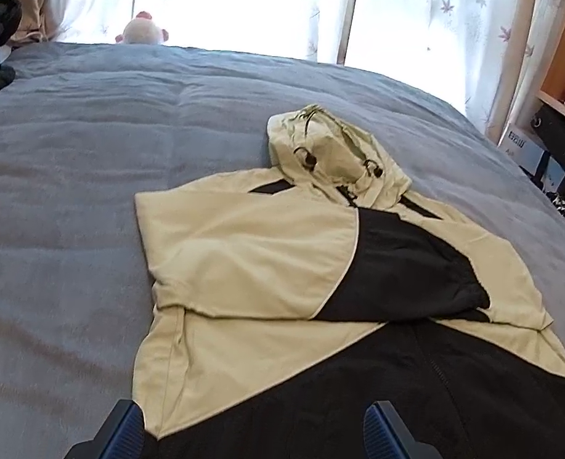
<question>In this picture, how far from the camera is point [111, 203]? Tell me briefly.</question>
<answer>Looks like 45.4 cm.</answer>
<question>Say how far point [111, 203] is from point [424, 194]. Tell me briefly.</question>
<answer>approx 52.4 cm</answer>
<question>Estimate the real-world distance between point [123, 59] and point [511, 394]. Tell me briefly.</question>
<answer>Somewhere around 115.2 cm.</answer>
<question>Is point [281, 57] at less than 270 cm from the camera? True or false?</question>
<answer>true</answer>
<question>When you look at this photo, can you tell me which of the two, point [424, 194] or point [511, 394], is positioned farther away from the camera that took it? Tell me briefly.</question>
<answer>Point [424, 194] is the more distant one.</answer>
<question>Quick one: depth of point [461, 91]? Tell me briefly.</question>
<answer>138.1 cm or so.</answer>
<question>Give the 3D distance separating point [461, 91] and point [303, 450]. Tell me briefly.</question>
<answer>About 155.1 cm, straight-line.</answer>
